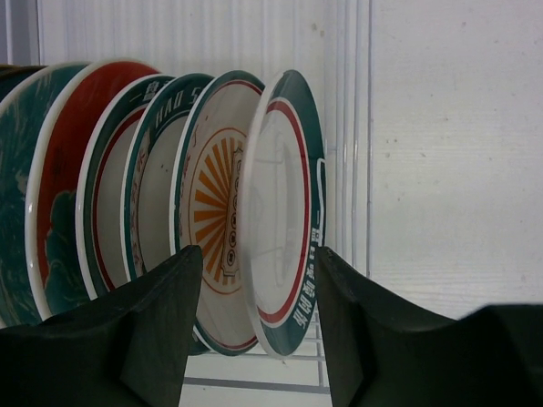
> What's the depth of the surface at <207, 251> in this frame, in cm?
Close to 23.3cm.
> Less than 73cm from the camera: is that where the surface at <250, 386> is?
Yes
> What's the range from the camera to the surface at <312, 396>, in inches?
Looks like 14.7in.
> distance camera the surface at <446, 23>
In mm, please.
Approximately 343mm.
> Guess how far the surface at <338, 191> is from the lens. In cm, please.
Roughly 36.0cm.
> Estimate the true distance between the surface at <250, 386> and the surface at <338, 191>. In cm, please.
About 23.1cm.
